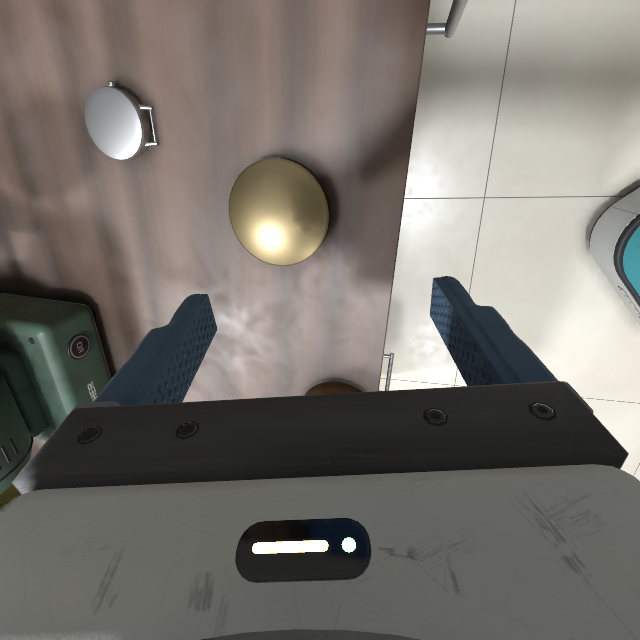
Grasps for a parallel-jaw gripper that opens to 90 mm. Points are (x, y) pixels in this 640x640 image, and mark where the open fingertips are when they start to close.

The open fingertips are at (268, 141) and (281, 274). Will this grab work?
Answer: Yes

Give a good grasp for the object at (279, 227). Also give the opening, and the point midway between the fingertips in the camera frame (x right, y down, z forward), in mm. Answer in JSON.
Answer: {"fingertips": [[248, 146], [311, 272]], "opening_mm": 90, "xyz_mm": [-26, -72, 235]}

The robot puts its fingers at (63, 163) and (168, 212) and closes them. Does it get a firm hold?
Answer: No

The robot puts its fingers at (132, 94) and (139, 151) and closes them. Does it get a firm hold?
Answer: No

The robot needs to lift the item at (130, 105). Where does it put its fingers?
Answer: [[114, 61], [131, 177]]

